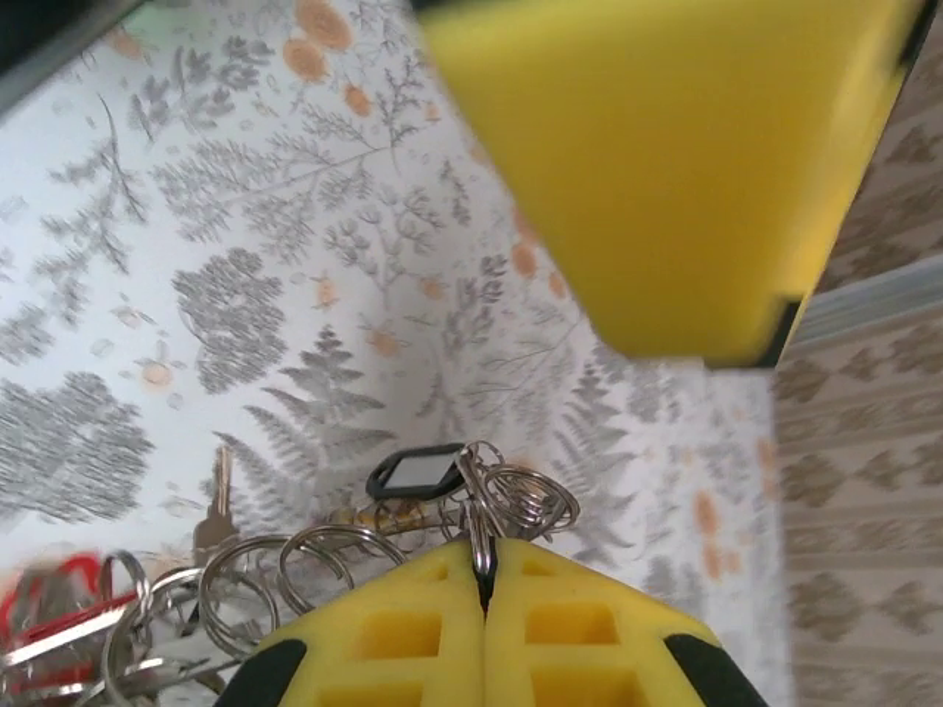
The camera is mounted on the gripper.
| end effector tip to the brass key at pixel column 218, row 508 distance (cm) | 18.9 |
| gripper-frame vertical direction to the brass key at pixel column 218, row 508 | down |
